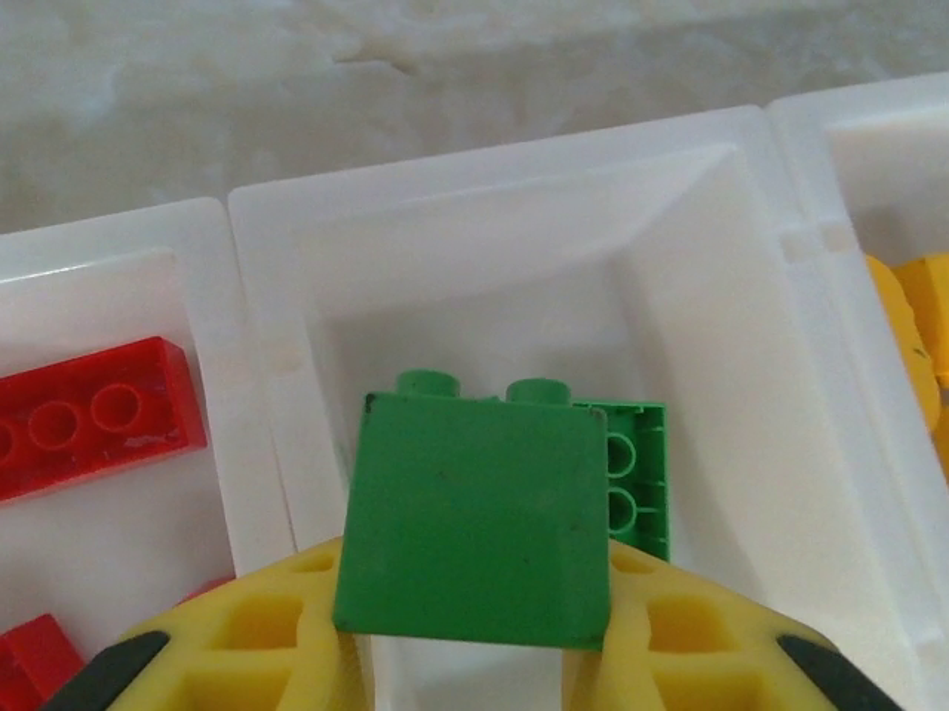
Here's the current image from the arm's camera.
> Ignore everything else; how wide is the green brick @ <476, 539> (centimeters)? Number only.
3.2
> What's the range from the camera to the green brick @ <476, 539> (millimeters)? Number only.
72
